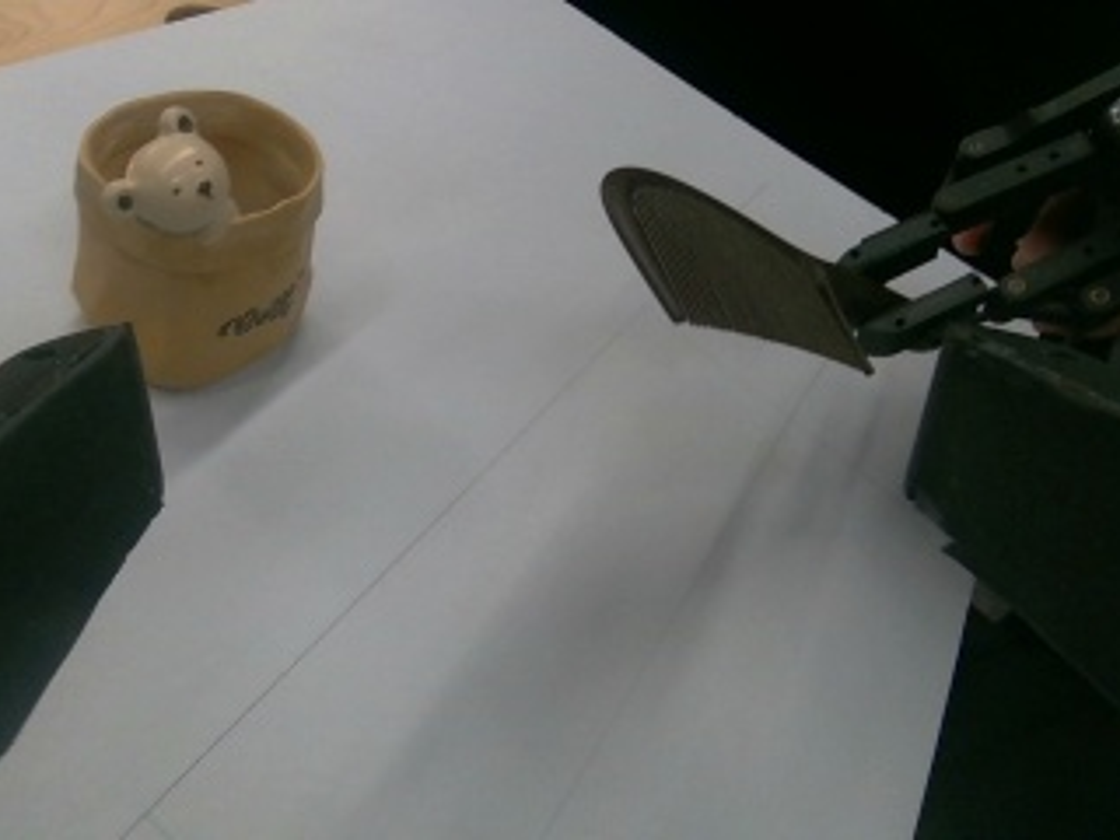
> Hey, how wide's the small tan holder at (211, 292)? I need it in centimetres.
around 7.5 cm
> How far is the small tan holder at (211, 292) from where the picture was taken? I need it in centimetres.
around 24.8 cm
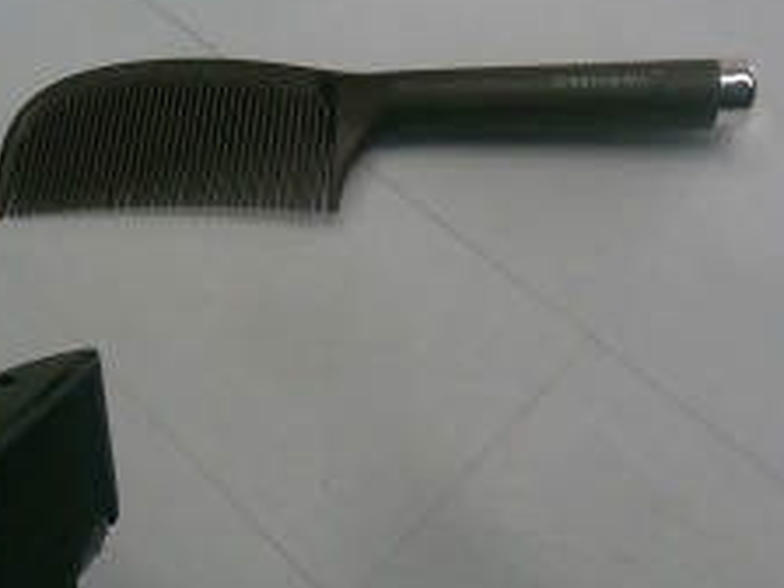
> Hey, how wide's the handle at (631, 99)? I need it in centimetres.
around 1.8 cm
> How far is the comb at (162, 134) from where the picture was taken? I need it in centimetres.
around 22.5 cm
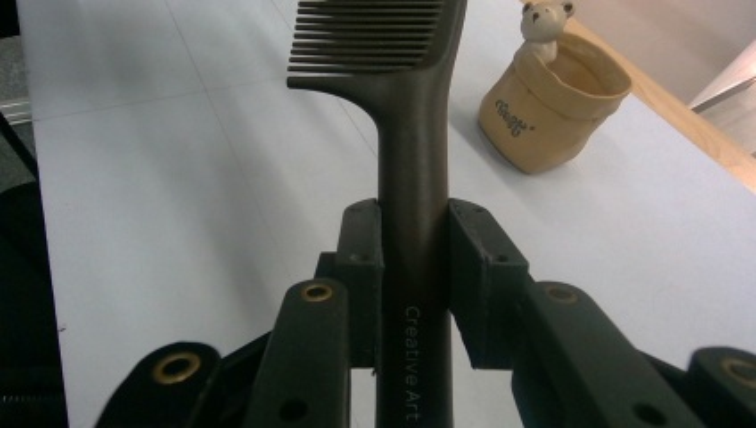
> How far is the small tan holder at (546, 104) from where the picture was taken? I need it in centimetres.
around 25.6 cm
